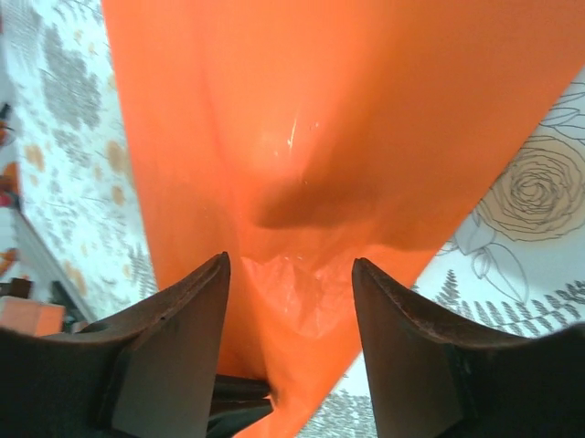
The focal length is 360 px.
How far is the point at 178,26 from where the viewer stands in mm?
215

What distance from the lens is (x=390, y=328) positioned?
9.0 centimetres

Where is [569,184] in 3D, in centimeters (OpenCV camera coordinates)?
(9.3, -1.1, 12.0)

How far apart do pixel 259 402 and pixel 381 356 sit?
6.58 inches

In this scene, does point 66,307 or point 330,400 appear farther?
point 66,307

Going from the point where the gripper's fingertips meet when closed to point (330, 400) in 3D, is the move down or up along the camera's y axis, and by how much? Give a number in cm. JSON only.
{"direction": "down", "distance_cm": 9.2}

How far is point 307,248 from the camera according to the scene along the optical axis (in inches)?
7.57

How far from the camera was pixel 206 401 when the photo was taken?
0.112m

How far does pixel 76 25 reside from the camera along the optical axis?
0.333 meters

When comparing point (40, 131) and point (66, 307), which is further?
point (66, 307)

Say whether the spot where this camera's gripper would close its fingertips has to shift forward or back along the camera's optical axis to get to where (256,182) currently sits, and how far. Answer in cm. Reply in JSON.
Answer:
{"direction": "forward", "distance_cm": 4.5}

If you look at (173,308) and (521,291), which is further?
(521,291)

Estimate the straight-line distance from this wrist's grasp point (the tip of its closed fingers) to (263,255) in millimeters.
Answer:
62

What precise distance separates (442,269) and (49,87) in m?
0.463

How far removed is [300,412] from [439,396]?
20.1 cm

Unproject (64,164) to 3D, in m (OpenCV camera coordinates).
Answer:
(-0.278, -0.064, 0.432)

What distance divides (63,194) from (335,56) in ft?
1.437

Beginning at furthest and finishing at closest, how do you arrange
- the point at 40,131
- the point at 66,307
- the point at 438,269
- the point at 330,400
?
the point at 66,307, the point at 40,131, the point at 330,400, the point at 438,269

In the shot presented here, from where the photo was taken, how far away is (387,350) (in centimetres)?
9.4

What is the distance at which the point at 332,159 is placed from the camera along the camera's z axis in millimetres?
166

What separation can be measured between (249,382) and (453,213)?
17.7cm

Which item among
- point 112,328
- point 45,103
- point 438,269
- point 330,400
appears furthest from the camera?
point 45,103

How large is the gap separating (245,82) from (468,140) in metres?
0.114

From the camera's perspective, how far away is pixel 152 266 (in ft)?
1.056

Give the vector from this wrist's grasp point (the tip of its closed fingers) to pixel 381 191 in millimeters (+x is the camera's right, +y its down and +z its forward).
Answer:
(40, -31, 9)

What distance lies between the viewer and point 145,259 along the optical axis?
341 millimetres

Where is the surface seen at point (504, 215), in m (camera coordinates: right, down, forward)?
(0.079, -0.001, 0.134)
